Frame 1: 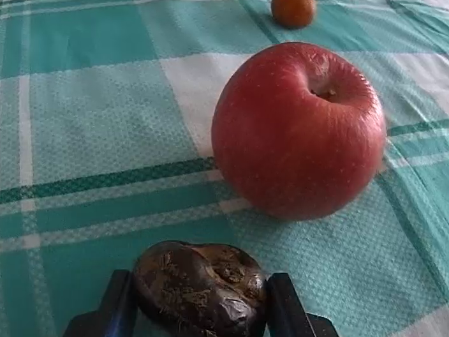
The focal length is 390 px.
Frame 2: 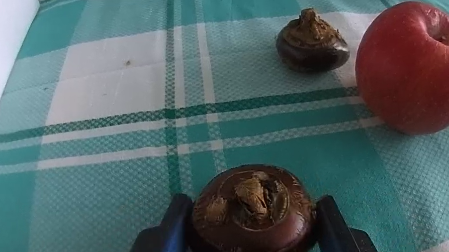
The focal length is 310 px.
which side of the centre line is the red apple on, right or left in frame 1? right
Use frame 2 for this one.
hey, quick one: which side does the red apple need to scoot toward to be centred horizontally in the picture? left
